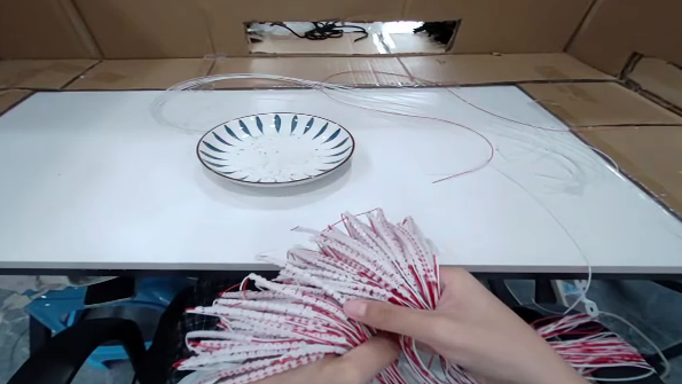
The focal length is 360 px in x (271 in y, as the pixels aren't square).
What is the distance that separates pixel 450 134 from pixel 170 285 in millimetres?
563

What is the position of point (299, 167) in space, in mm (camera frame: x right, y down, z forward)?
(-48, -37, 410)

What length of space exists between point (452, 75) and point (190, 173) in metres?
0.509

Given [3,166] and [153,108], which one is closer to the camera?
[3,166]

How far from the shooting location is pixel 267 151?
43.3 centimetres

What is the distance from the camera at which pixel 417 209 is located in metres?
0.382

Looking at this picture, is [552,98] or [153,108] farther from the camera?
[552,98]

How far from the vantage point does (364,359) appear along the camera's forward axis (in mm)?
208

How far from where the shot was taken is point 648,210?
388mm

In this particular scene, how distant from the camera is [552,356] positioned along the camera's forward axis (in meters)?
0.196

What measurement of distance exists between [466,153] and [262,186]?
0.844ft

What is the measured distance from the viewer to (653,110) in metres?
0.570

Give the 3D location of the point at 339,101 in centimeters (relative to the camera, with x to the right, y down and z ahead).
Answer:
(-0.4, -18.7, 56.4)

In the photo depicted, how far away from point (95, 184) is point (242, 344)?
0.307 metres

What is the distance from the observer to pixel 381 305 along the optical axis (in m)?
0.214

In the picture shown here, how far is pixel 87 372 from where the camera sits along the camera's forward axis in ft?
2.794

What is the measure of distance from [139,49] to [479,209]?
0.706 metres

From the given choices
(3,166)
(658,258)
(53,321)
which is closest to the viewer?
(658,258)

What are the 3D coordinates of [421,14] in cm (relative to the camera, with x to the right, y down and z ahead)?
(14.7, -43.9, 68.1)

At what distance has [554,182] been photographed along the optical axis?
41.8cm

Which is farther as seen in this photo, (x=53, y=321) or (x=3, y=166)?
(x=53, y=321)

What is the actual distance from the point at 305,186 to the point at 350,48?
53.9cm

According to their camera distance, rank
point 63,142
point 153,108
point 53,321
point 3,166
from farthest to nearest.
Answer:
point 53,321 → point 153,108 → point 63,142 → point 3,166
